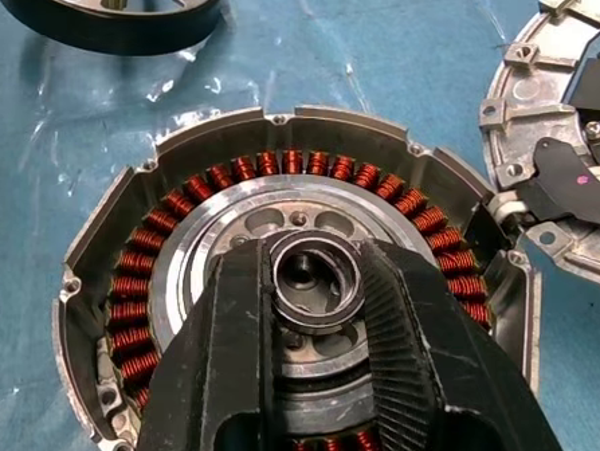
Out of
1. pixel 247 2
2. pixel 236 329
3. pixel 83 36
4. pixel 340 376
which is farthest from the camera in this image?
pixel 247 2

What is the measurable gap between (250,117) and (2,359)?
0.292 feet

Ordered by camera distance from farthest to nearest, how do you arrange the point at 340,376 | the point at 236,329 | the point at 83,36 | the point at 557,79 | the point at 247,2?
the point at 247,2 > the point at 83,36 > the point at 557,79 > the point at 340,376 > the point at 236,329

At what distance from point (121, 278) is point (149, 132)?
8.2cm

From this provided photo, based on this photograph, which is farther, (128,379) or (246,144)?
(246,144)

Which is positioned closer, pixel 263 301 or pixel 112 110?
pixel 263 301

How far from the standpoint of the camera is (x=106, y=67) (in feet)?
0.634

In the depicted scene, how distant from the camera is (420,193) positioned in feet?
0.418

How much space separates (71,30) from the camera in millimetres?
166

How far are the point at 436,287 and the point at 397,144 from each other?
5.7 centimetres

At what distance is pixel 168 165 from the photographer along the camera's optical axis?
0.404 ft

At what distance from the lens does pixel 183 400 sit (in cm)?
6.1

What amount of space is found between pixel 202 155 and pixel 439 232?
0.058 metres

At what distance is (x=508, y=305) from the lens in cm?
10.9

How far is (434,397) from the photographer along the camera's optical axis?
6.3cm

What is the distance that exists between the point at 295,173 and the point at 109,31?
9.1 centimetres

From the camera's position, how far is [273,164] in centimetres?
13.0

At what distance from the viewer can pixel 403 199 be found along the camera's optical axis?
0.125m

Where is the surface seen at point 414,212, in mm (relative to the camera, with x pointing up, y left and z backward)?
(3, -26, -123)

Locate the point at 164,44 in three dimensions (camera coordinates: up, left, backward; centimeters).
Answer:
(6.4, 4.8, -18.3)

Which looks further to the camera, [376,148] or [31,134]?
[31,134]

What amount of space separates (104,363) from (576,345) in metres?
0.111

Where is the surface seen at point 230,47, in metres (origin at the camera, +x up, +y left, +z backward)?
(0.069, 0.027, -0.203)
